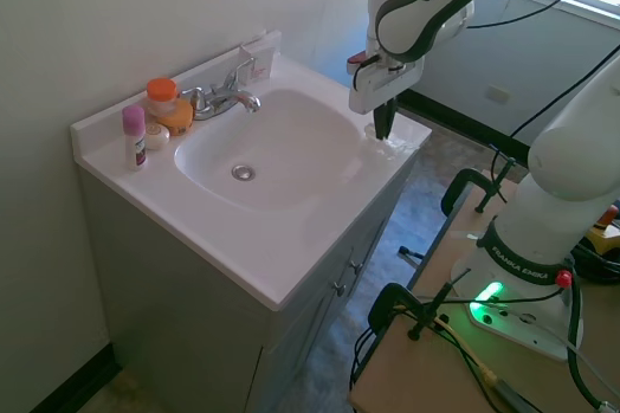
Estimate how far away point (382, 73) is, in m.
0.85
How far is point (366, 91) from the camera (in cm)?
83.9
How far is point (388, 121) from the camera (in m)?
0.96
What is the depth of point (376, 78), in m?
0.85
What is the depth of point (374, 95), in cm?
86.2
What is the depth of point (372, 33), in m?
0.83
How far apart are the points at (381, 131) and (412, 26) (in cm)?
30.5
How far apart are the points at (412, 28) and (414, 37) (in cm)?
1.3
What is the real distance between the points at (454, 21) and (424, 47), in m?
0.08
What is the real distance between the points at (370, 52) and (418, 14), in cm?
18.4
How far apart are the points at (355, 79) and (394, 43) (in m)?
0.13
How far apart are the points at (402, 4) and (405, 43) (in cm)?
5.6
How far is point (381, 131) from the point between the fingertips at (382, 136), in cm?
2.7
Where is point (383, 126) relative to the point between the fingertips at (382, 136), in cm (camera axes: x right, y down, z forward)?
-0.7, -1.9, -3.7
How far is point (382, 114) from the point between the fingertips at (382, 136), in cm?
7.2
